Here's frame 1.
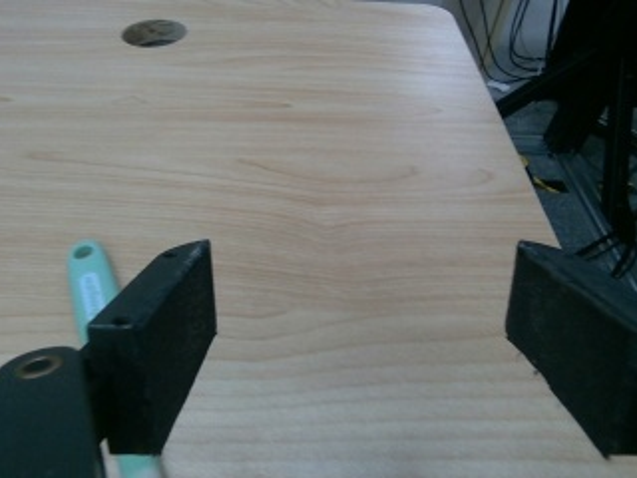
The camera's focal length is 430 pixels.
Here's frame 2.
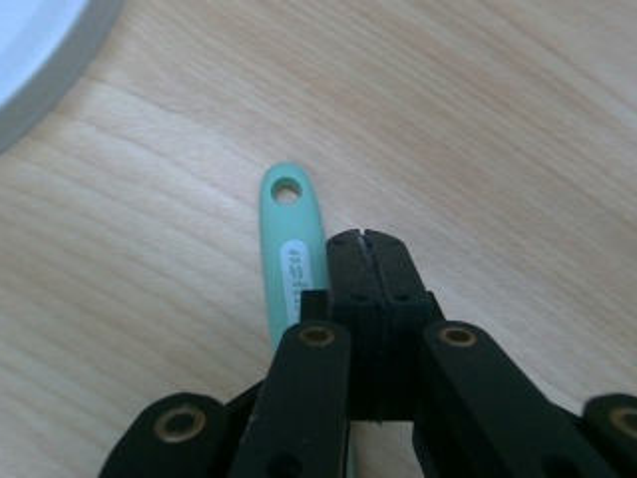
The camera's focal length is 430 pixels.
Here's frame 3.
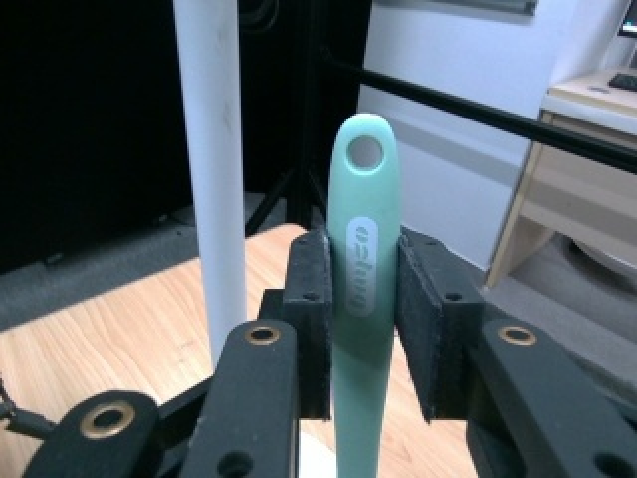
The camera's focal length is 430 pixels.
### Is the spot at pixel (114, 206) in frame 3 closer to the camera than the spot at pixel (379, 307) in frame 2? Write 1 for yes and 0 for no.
0

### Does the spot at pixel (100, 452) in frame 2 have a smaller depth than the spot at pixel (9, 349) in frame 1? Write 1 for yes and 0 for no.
1

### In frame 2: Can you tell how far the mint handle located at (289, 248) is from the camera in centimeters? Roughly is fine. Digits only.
9

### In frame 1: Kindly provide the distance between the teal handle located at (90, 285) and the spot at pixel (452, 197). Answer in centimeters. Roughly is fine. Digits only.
17

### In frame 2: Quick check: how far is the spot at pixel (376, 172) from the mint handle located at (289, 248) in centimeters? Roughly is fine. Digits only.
4

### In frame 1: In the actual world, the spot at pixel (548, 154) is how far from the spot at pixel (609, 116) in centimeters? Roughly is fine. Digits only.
25

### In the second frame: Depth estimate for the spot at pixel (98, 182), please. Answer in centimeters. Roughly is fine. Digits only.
12

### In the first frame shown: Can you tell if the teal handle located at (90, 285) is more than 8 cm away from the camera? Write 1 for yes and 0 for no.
1

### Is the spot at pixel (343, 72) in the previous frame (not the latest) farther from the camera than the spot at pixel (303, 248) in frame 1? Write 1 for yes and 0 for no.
0

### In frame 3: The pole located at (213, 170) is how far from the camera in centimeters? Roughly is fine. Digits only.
16

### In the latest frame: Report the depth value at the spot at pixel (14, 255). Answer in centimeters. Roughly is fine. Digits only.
129

